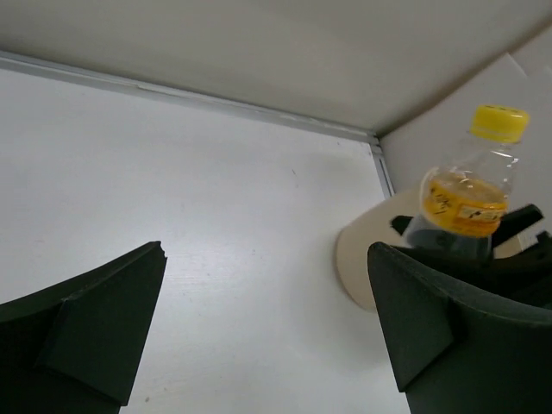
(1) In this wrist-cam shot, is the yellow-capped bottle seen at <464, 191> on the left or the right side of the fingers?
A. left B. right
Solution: B
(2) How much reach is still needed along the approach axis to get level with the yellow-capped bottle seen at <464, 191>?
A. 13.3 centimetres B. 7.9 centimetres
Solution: B
